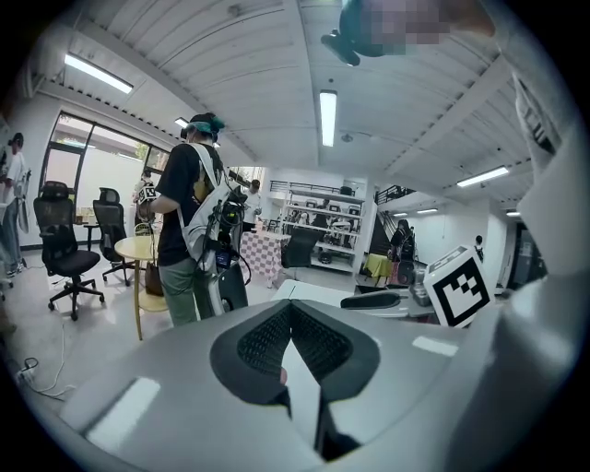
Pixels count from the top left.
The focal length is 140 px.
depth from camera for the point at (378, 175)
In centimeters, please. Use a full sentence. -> Relative to the camera, the point at (378, 175) sits at a depth of 321.4 cm.
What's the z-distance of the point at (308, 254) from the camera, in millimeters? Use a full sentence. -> In this image, the depth of the point at (308, 254) is roughly 2070 mm.
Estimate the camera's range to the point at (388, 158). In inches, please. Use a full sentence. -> Along the camera's viewing axis, the point at (388, 158) is 100.6 in out.
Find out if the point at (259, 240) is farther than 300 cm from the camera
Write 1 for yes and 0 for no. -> 0
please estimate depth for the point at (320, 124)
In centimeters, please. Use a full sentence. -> In camera coordinates, the point at (320, 124) has a depth of 185.5 cm.
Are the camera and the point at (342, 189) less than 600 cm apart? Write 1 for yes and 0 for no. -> 1
